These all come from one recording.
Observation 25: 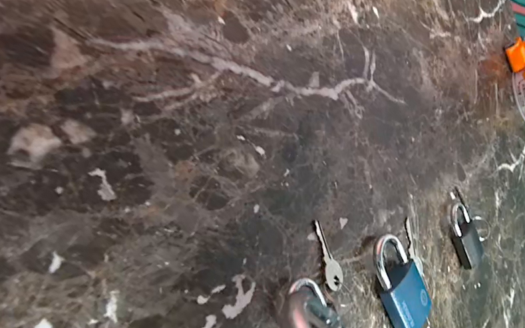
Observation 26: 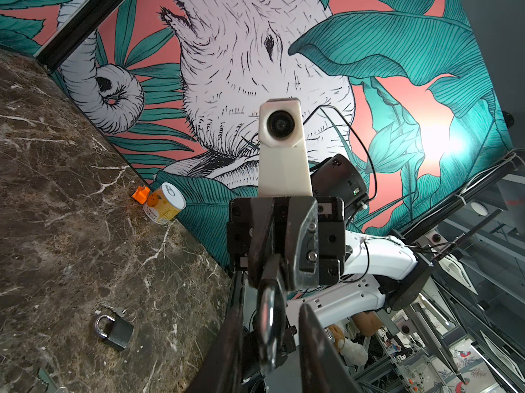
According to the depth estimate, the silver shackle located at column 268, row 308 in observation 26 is 101 millimeters from the camera.
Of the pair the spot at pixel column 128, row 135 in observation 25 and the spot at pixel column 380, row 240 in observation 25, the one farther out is the spot at pixel column 380, row 240 in observation 25.
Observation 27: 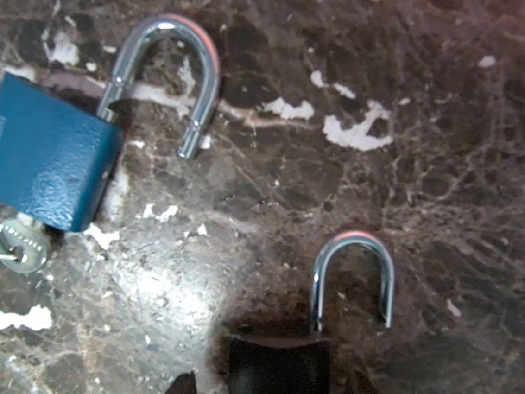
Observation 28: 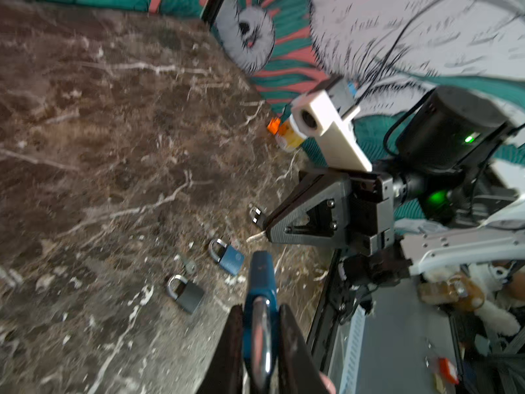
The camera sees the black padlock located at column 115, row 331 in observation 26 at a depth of 309 millimeters.
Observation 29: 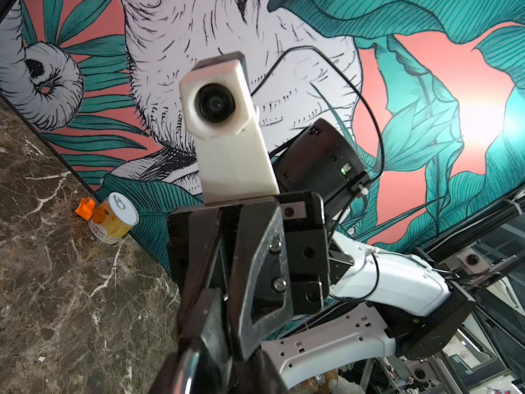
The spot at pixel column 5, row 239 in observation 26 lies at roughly 278 millimeters from the camera.
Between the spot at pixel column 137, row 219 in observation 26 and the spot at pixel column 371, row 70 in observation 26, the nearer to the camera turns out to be the spot at pixel column 137, row 219 in observation 26.
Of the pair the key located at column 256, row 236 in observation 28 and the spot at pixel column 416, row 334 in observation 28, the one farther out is the spot at pixel column 416, row 334 in observation 28.
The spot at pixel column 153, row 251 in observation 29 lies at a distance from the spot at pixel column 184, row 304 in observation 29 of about 662 millimeters.
